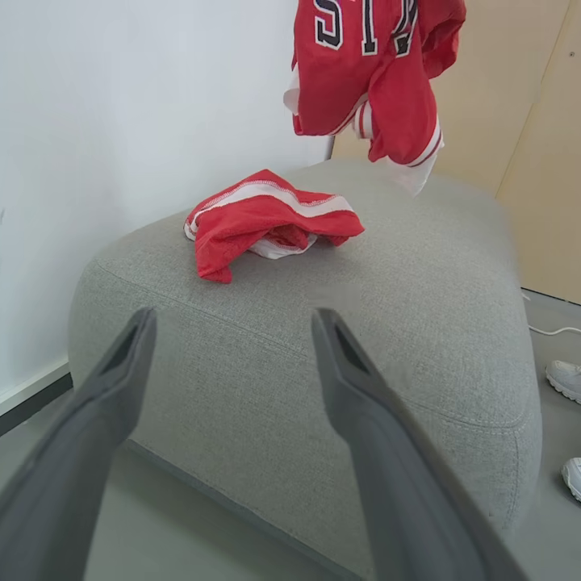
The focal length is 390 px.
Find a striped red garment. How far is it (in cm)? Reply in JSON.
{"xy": [271, 223], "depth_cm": 41.7}
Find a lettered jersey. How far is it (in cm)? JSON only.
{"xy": [366, 64], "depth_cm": 32.5}
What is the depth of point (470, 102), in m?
1.30
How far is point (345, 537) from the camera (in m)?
0.40
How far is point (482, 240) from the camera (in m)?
0.65
